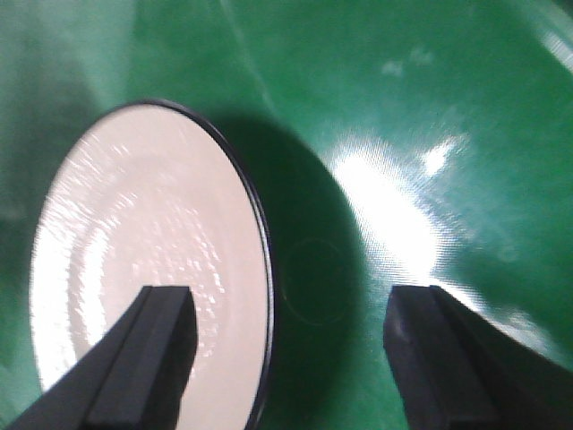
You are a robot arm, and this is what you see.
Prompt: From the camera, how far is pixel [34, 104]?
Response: It's about 41.6cm away.

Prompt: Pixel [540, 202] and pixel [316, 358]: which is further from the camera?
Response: Looks like pixel [316, 358].

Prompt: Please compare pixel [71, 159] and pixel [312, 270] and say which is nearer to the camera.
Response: Pretty sure it's pixel [312, 270].

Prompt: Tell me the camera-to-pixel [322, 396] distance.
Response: Estimated at 21.8cm.

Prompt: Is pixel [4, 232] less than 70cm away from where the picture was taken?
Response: yes

